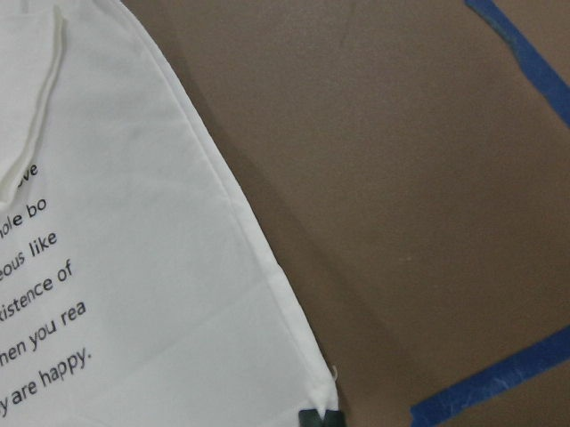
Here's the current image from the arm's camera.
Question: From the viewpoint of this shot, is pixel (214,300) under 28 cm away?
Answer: yes

